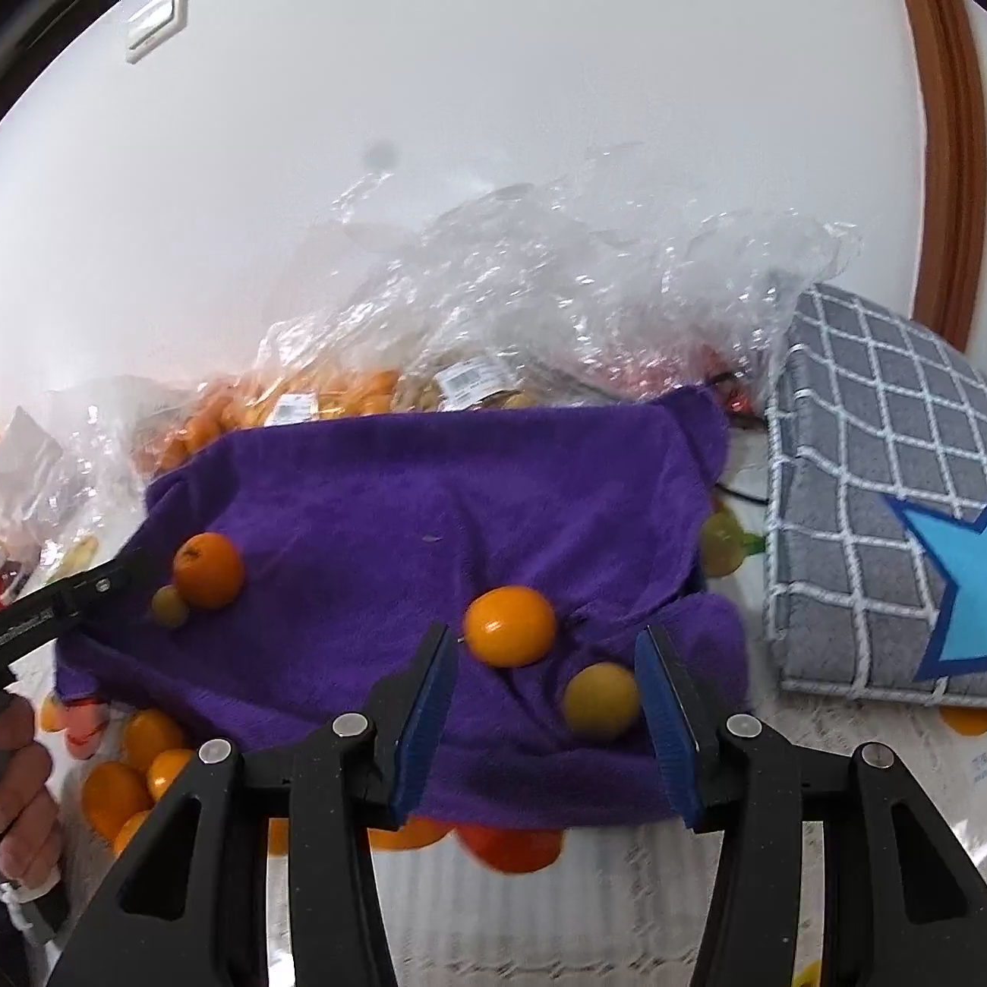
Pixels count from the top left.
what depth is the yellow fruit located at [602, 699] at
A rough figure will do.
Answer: In this image, the depth of the yellow fruit located at [602, 699] is roughly 14cm.
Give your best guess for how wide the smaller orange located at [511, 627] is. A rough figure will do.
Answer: The width across the smaller orange located at [511, 627] works out to 4cm.
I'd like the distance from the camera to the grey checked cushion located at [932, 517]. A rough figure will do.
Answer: In this image, the depth of the grey checked cushion located at [932, 517] is roughly 19cm.
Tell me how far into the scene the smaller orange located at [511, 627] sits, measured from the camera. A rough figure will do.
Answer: In camera coordinates, the smaller orange located at [511, 627] has a depth of 16cm.
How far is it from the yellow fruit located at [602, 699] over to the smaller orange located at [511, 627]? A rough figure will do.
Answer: Straight-line distance, the yellow fruit located at [602, 699] to the smaller orange located at [511, 627]: 4cm.
